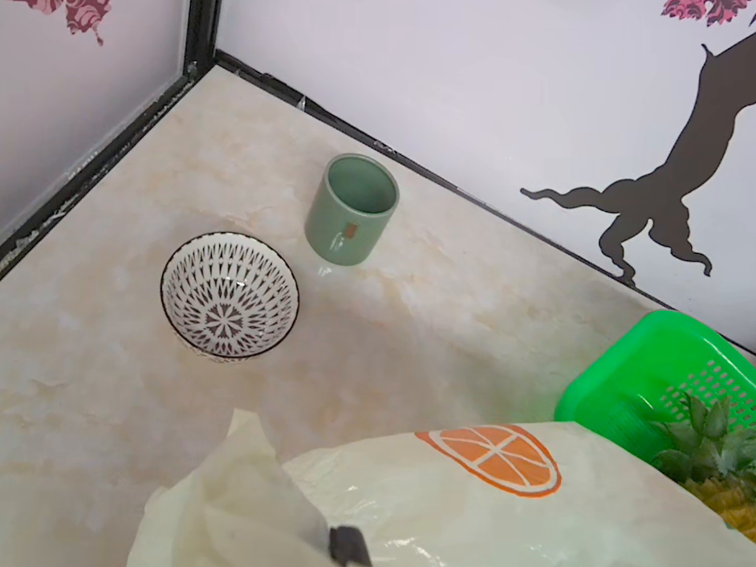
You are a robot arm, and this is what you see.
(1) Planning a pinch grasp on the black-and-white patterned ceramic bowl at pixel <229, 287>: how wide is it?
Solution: 10.9 cm
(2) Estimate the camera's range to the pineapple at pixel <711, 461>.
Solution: 47.9 cm
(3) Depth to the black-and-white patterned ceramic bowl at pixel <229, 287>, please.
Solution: 48.6 cm
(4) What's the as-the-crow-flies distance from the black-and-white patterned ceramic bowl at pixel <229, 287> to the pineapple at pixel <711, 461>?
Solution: 45.3 cm
